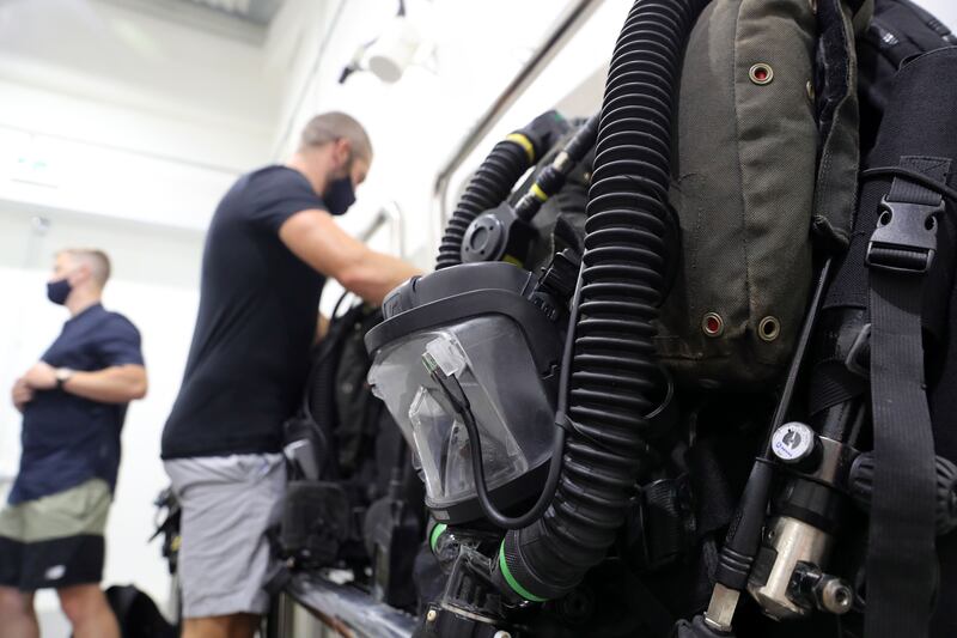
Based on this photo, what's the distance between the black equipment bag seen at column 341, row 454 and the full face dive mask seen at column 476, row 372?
781 millimeters.
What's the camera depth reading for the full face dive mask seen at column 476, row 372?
593 millimeters.
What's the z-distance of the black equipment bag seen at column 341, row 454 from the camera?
1303 millimeters.
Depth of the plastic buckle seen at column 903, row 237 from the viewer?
525 millimeters.
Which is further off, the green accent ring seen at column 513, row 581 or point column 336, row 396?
Point column 336, row 396.
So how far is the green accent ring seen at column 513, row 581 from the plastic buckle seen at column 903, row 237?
402 millimeters.
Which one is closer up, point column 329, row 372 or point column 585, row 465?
Point column 585, row 465.
